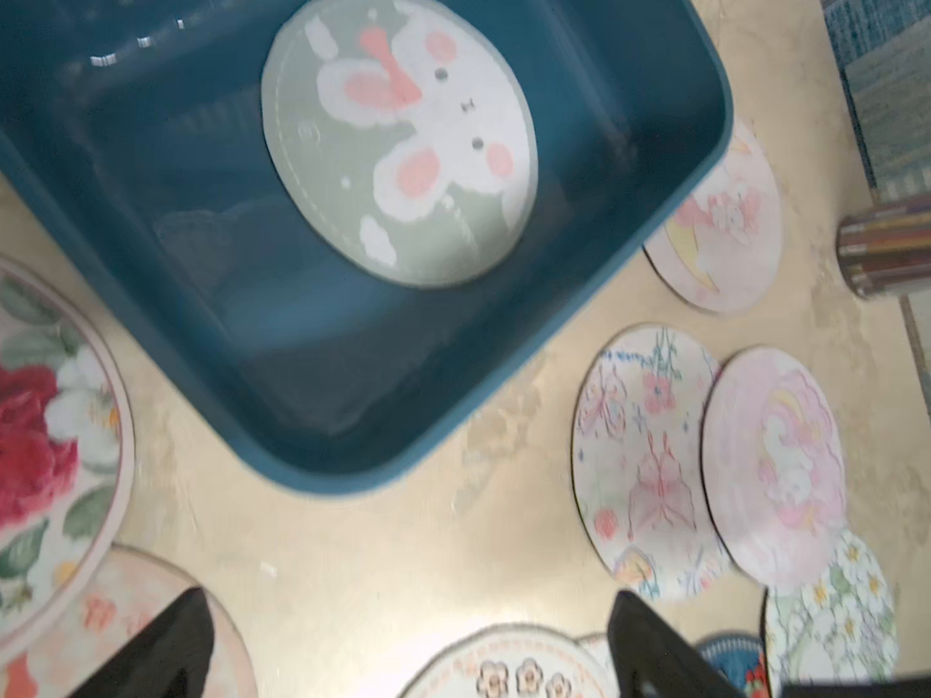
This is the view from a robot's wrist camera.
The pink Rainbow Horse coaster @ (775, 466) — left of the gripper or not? No.
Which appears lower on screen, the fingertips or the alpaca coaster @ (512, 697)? The alpaca coaster @ (512, 697).
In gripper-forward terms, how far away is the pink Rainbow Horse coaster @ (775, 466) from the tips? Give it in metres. 0.213
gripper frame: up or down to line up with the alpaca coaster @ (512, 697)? down
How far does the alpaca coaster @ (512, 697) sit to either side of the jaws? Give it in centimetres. 4.9 right
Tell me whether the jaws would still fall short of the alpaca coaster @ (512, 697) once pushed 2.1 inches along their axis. Yes.
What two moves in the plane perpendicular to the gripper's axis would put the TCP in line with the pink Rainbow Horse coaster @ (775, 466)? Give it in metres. 0.280 right, 0.130 down
